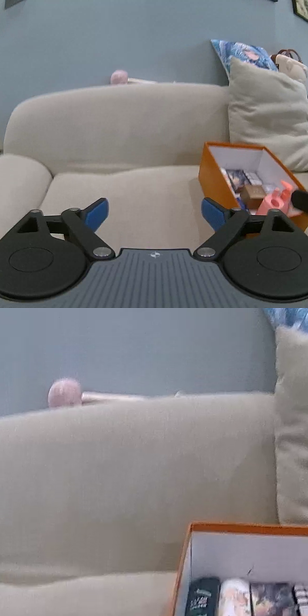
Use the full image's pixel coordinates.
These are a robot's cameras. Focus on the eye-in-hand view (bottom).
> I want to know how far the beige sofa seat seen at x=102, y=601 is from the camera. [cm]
around 56.1 centimeters
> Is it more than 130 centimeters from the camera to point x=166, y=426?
nope
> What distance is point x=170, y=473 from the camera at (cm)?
around 63.7 centimeters
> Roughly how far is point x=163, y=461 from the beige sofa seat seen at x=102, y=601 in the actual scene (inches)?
around 9.8 inches
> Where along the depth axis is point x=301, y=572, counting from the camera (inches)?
around 19.6 inches
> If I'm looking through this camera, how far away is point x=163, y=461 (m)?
around 0.641 meters
